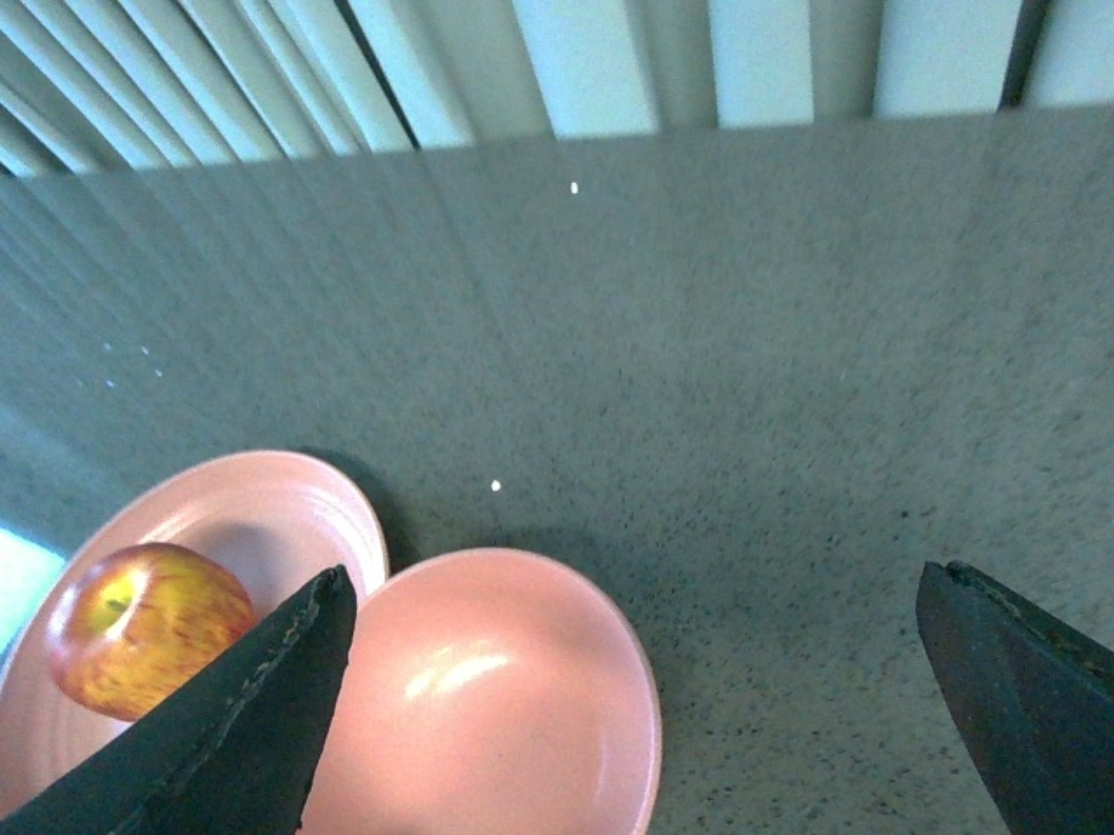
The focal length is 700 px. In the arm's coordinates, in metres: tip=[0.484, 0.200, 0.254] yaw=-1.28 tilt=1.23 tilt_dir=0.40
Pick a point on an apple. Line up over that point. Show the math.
Apple: pixel (141, 627)
Going straight down, the gripper lands at: (727, 819)
Gap right in the picture ≈ -0.210 m
Gap up in the picture ≈ 0.062 m
Picture right, in the arm's axes = (cos(yaw), sin(yaw)) = (cos(-1.28), sin(-1.28)) = (0.287, -0.958)
Picture up, in the arm's axes = (-sin(yaw), cos(yaw)) = (0.958, 0.287)
Move = gap right × picture right + gap up × picture up = -0.210 × (0.287, -0.958) + 0.062 × (0.958, 0.287) = (-0.001, 0.219) m
Goal = tip + move = (0.484, 0.200) + (-0.001, 0.219) = (0.483, 0.419) m
Distance to move = √((-0.001)² + 0.219²) = 0.219 m
Lined up already (within 0.02 m)? 0.219 ≥ 0.02, so no
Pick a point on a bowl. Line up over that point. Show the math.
Bowl: pixel (486, 696)
Going straight down, the gripper lands at: (727, 819)
Gap right in the picture ≈ -0.090 m
Gap up in the picture ≈ 0.048 m
Picture right, in the arm's axes = (cos(yaw), sin(yaw)) = (cos(-1.28), sin(-1.28)) = (0.287, -0.958)
Picture up, in the arm's axes = (-sin(yaw), cos(yaw)) = (0.958, 0.287)
Move = gap right × picture right + gap up × picture up = -0.090 × (0.287, -0.958) + 0.048 × (0.958, 0.287) = (0.020, 0.100) m
Goal = tip + move = (0.484, 0.200) + (0.020, 0.100) = (0.504, 0.300) m
Distance to move = √(0.020² + 0.100²) = 0.102 m
Lined up already (within 0.02 m)? 0.102 ≥ 0.02, so no
